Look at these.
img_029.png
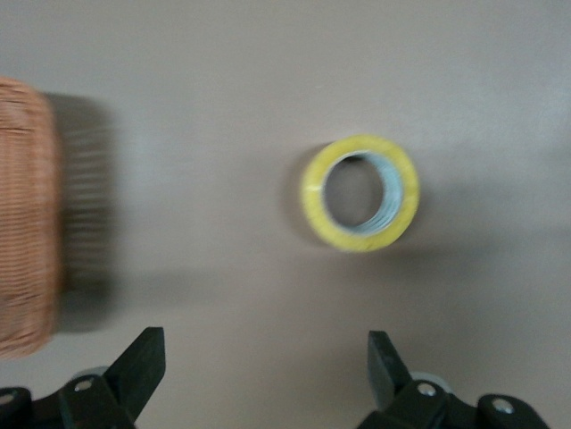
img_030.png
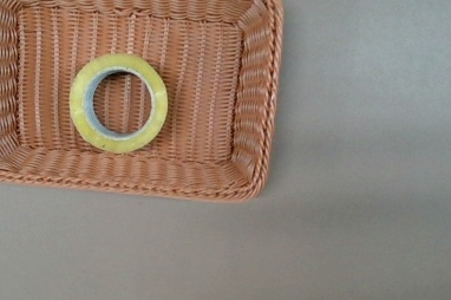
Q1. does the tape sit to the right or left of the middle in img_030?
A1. left

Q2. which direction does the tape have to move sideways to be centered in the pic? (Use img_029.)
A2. left

